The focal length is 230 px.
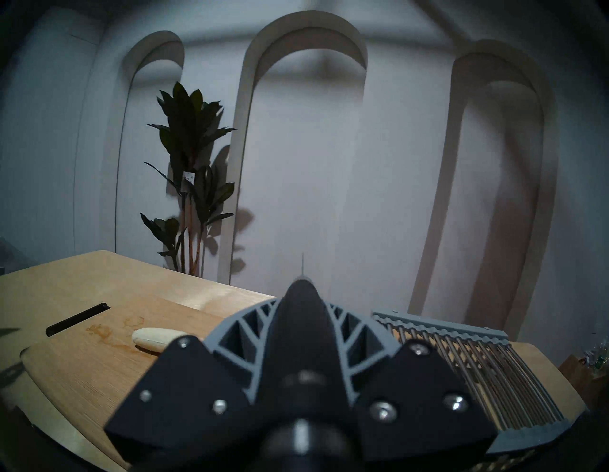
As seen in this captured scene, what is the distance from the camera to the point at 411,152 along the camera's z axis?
1267 mm

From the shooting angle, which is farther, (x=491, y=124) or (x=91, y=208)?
(x=91, y=208)

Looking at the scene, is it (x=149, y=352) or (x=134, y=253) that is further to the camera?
(x=134, y=253)

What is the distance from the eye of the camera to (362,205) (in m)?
1.369

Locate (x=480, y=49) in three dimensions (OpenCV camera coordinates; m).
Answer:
(1.185, -1.237, 1.167)

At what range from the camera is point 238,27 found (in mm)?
1362

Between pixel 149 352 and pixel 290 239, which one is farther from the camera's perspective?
pixel 290 239

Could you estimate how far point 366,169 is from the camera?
133.7 centimetres

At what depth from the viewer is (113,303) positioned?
0.384 meters

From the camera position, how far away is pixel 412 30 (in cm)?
115.4

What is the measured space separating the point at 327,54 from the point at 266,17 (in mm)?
487

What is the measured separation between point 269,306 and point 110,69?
2783 mm

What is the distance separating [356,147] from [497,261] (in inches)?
47.65

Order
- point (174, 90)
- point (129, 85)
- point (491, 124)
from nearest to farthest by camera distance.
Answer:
point (174, 90) → point (491, 124) → point (129, 85)

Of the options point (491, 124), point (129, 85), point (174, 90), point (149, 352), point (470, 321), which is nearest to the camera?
point (149, 352)

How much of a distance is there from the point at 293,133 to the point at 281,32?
749 millimetres

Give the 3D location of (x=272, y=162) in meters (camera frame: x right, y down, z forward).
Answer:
(-0.207, -0.529, 1.638)

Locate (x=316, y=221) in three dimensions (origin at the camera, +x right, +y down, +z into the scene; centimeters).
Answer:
(10.7, -10.3, 162.1)

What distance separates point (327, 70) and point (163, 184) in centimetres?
154.1

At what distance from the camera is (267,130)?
5.303ft

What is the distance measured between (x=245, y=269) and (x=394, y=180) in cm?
123.7

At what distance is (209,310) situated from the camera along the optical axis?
434mm

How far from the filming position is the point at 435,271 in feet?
4.919
